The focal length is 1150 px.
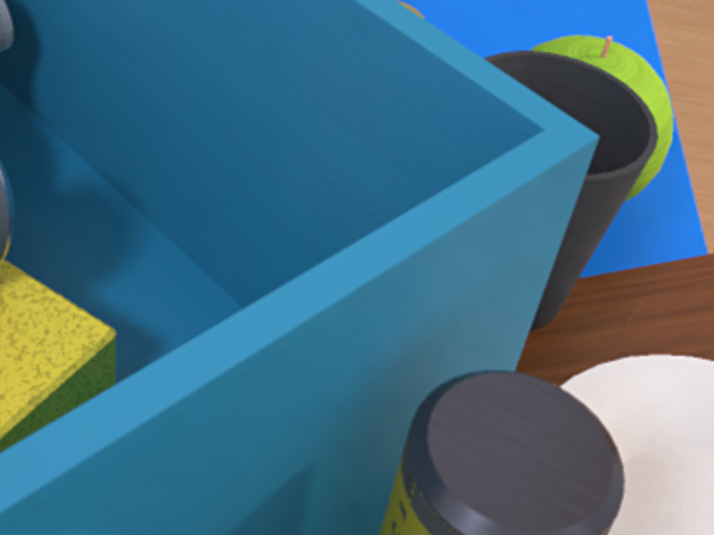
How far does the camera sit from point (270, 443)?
0.273 metres

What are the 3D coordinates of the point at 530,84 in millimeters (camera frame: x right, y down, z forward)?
(72, -76, 469)

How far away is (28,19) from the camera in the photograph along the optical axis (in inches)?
19.62

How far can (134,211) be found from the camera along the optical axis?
50.1cm

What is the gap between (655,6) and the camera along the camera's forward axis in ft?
7.392

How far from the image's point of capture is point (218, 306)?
470mm

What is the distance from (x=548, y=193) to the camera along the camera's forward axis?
1.004 feet

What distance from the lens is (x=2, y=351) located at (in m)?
0.391

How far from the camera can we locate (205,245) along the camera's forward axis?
0.471 metres

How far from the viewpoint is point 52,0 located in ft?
1.558
